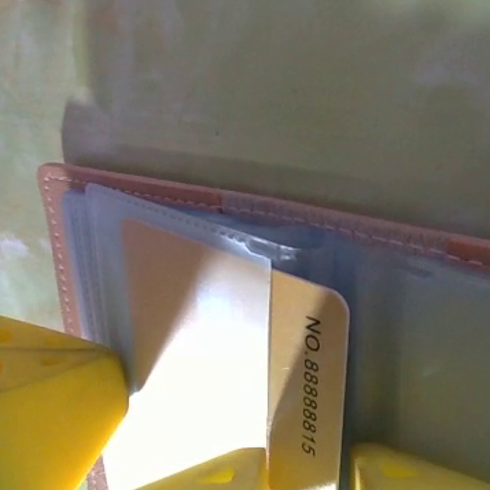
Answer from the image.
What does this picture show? A gold-coloured card sits partly inside a clear plastic sleeve of an open brown-edged holder, with yellow gripper fingers at the edge of the view.
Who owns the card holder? I can't tell who owns it from the photo.
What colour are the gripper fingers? Bright yellow.
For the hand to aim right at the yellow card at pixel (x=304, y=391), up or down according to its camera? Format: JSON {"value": "up"}
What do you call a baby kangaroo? A joey.
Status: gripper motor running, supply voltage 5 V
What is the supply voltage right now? The supply voltage is 5 V.
